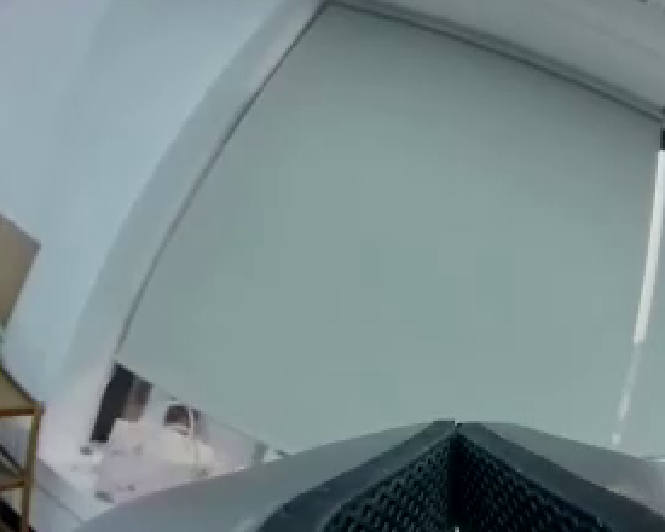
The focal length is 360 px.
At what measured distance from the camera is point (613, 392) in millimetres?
918

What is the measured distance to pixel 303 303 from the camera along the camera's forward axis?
118.2cm

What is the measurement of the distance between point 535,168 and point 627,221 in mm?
405

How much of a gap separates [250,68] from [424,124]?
0.71 metres

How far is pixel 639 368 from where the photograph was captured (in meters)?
0.91

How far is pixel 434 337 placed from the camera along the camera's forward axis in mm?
1078

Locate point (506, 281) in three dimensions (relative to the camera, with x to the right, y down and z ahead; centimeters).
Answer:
(54.7, 5.6, 106.9)

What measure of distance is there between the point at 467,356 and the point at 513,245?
398mm

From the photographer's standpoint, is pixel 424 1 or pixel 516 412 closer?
pixel 516 412

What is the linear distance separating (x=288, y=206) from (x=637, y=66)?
149.8 centimetres

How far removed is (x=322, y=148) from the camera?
1.29 m

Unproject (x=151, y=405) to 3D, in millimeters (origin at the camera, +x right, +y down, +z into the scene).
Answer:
(-623, 461, 1217)

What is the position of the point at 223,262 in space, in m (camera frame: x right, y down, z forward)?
(-0.365, -0.010, 1.264)

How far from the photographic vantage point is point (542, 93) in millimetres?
1194

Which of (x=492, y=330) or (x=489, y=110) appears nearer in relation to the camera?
(x=492, y=330)

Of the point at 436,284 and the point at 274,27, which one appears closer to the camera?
the point at 436,284

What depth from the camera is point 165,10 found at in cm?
138.7

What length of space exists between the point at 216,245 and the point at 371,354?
63.4cm

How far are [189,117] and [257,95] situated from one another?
32.2 cm

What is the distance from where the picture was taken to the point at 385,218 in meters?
1.19

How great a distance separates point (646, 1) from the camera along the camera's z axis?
0.90m
